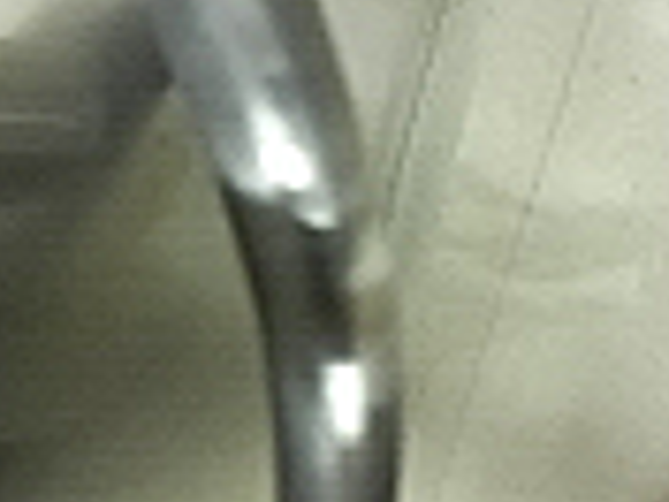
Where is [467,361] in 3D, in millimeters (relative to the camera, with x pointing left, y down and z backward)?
(-176, 146, -902)

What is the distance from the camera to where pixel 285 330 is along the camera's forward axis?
0.208 metres

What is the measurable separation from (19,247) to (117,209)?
43mm

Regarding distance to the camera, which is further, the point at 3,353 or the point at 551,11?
the point at 551,11

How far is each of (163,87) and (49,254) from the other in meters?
0.066

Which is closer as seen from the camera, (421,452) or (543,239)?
(543,239)

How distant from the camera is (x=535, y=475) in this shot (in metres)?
0.891

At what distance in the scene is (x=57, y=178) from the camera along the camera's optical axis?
0.215 meters

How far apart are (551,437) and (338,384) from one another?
2.401 ft

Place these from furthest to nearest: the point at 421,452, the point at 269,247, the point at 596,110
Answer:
the point at 421,452 > the point at 596,110 > the point at 269,247

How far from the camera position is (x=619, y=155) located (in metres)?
0.737

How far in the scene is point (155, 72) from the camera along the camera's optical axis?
221mm

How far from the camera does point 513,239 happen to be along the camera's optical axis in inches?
32.56

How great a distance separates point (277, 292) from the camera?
7.97 inches

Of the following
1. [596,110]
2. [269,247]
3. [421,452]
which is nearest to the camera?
[269,247]

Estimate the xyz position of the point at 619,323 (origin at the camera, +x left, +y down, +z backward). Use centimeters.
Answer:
(-32.7, 8.3, -78.0)

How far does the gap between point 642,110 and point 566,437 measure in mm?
408

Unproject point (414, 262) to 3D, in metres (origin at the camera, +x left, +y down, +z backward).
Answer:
(-0.107, 0.015, -0.917)

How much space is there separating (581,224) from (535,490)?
14.46 inches

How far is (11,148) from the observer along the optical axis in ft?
0.640

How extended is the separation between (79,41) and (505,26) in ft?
2.170

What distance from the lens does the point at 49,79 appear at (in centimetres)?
19.3
